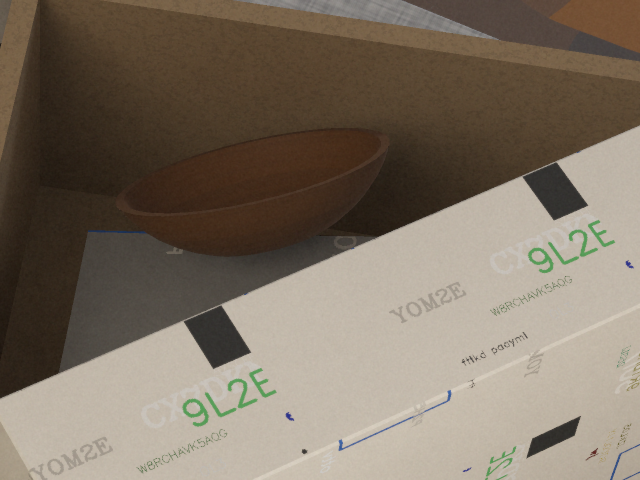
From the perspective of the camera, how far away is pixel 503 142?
38.70 inches

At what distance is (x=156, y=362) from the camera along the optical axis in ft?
2.47

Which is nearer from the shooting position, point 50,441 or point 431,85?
point 50,441

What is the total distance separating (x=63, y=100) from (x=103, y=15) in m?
0.05

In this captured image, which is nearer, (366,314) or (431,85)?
(366,314)

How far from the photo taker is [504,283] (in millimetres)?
779

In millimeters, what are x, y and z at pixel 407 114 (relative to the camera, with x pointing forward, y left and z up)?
(976, -32, 45)

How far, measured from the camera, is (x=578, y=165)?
0.81 meters

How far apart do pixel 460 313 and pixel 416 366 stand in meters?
0.02

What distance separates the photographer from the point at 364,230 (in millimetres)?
1039

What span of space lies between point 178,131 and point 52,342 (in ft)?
0.30

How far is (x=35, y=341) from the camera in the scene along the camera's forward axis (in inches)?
39.39

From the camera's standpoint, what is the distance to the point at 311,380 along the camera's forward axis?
0.76 meters

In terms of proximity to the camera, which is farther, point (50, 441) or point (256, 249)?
point (256, 249)

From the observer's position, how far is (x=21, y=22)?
36.84 inches

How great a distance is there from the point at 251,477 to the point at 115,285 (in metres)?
0.22

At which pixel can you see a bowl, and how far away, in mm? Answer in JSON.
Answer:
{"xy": [253, 182], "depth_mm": 968}

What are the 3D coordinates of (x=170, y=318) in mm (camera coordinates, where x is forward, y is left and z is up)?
(932, 51, -27)
